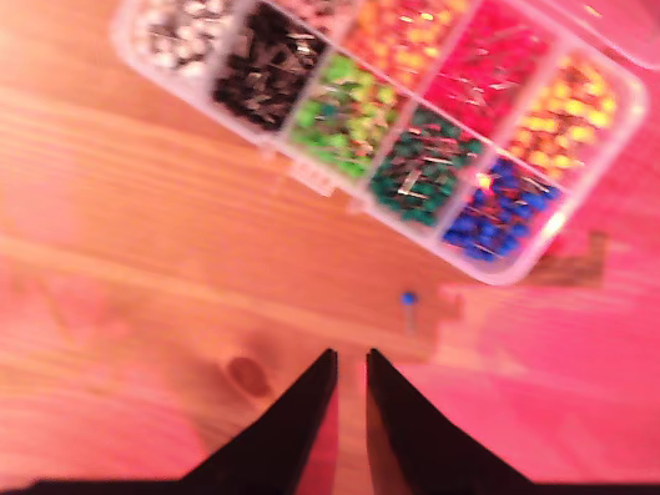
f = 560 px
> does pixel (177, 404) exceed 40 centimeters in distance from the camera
No.
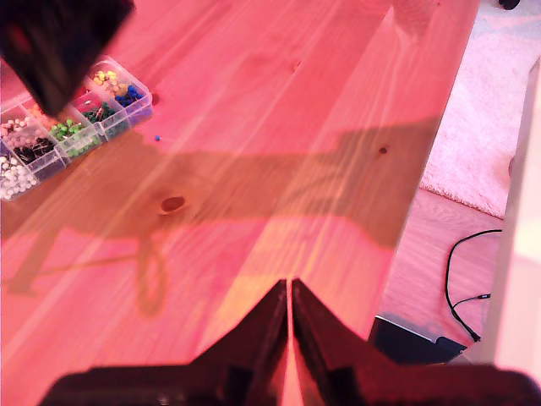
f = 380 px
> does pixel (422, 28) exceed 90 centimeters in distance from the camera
No.
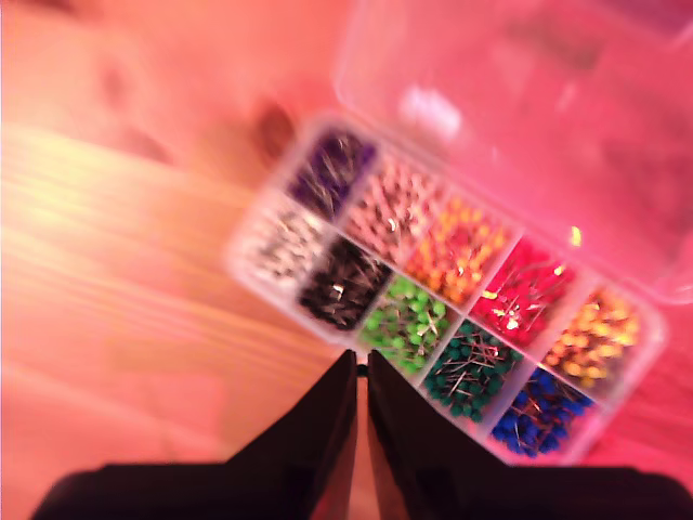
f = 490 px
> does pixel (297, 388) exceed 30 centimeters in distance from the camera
No.
